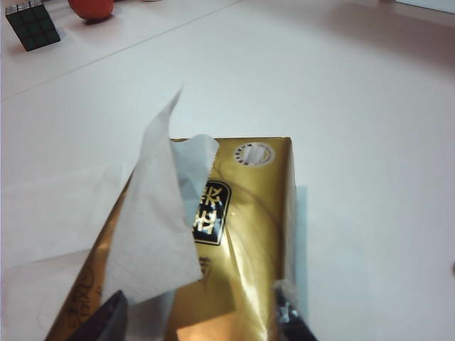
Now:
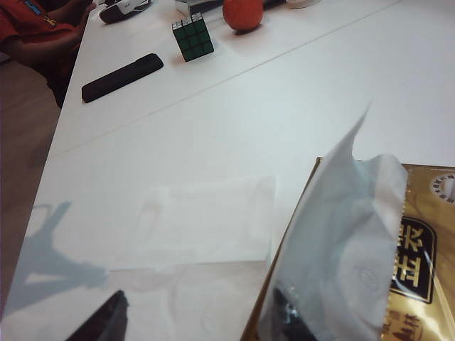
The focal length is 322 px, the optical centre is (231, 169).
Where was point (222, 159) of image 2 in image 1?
[66, 152]
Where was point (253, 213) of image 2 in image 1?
[97, 202]
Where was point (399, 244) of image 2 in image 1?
[201, 202]
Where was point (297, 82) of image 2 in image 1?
[147, 73]
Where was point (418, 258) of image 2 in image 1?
[214, 211]
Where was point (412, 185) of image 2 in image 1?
[219, 155]
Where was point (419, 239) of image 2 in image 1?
[217, 196]
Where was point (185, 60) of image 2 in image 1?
[26, 49]
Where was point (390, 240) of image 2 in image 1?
[197, 200]
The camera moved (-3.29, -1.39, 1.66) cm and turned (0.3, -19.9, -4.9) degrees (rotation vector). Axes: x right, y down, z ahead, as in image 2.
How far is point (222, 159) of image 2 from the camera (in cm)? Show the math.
Match in image 1: (66, 152)
Lens distortion: small
With the camera's turn undone = (66, 152) rotated by (-0.3, 19.9, 4.9) degrees = (192, 147)
Shift in x = 192 − 222 = -30 px
Pixels from centre = 192 − 231 = -39 px
Depth = (focal length × move right − pixels from centre × move ahead) / shift = (322 × (-3.29) − (-39) × 1.66) / (-30) = (-1059.38 − (-64.74)) / (-30) = -994.64 / (-30) = 33.2 cm
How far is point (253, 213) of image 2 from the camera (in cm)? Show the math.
Match in image 1: (97, 202)
Lens distortion: small
With the camera's turn undone = (97, 202) rotated by (-0.3, 19.9, 4.9) degrees = (214, 195)
Shift in x = 214 − 253 = -39 px
Pixels from centre = 214 − 231 = -17 px
Depth = (focal length × move right − pixels from centre × move ahead) / shift = (322 × (-3.29) − (-17) × 1.66) / (-39) = (-1059.38 − (-28.22)) / (-39) = -1031.16 / (-39) = 26.4 cm
